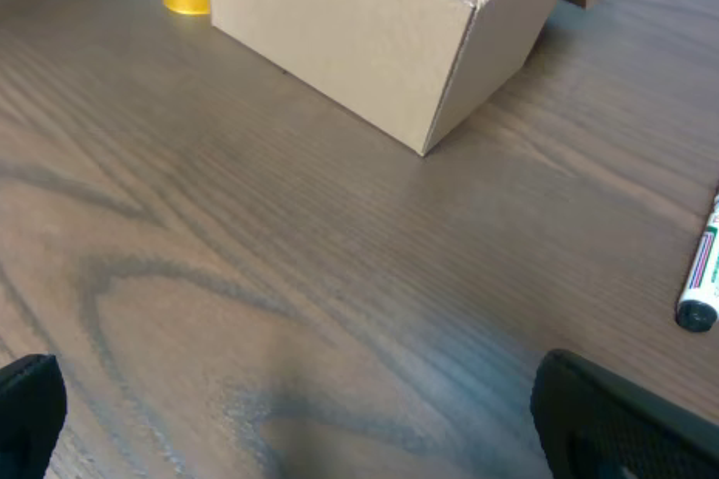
Right now, the box at (x=395, y=14) is 219 millimetres from the gripper tips.
